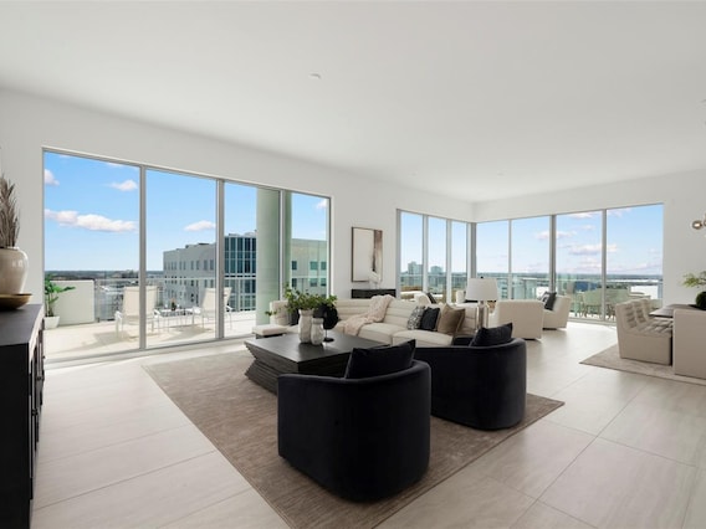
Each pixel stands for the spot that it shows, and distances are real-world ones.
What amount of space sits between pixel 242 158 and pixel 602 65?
195 inches

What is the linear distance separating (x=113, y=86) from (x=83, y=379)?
127 inches

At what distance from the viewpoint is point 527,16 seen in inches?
112

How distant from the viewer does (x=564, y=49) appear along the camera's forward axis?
3.26 metres

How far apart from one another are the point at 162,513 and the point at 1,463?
760 mm

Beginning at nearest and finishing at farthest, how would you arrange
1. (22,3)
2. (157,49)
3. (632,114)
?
(22,3), (157,49), (632,114)

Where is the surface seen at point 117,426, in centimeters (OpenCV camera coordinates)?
(-187, 129, 298)

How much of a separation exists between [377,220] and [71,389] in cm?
597

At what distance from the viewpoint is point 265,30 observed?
309 cm

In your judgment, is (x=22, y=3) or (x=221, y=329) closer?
(x=22, y=3)

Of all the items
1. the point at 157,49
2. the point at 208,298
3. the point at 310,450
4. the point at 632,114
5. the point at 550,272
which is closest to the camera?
the point at 310,450

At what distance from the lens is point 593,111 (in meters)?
4.52

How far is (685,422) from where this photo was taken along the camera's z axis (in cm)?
299

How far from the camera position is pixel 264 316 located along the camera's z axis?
6.64m

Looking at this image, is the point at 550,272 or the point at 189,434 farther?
the point at 550,272

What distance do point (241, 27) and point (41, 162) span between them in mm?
3196

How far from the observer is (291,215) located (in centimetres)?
691

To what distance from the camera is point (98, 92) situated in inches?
166

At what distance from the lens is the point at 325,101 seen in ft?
14.3

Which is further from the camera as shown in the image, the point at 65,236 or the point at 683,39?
the point at 65,236

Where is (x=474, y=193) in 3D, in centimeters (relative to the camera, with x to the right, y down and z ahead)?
(309, -183, 944)

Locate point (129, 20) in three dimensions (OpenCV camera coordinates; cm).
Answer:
(-179, -195, 299)

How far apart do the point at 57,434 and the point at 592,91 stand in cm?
592
